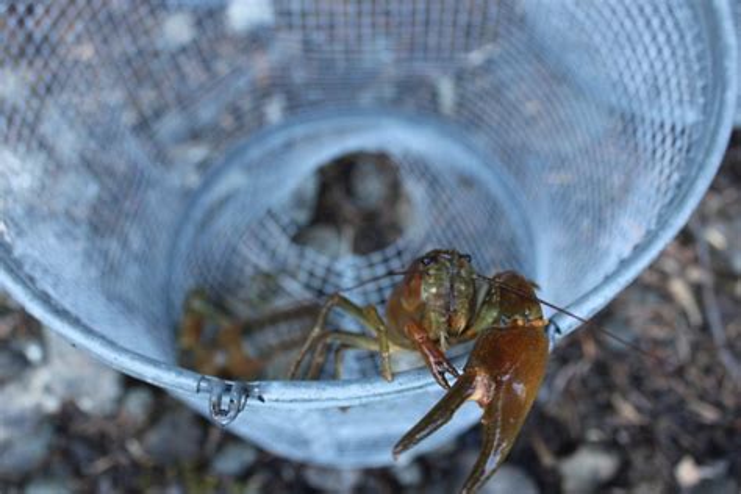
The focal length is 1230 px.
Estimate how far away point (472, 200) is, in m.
0.555
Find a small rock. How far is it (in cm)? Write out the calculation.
Position in the image: (174, 438)
Endpoints: (149, 454), (197, 422)
Size in pixels = √((197 − 149)² + (454 − 422)²) = 58 px
Physical size ≈ 2.4 cm
Distance from the camera = focal length × physical size ÷ size in pixels = 1230 × 2.4 ÷ 58 = 50.9 cm
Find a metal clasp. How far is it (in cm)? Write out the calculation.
Position in the image: (224, 399)
Endpoints: (200, 379), (238, 413)
Size in pixels = √((238 − 200)² + (413 − 379)²) = 51 px
Physical size ≈ 1.5 cm
Distance from the camera = focal length × physical size ÷ size in pixels = 1230 × 1.5 ÷ 51 = 36.2 cm
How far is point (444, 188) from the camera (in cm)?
55.9
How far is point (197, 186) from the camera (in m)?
0.564
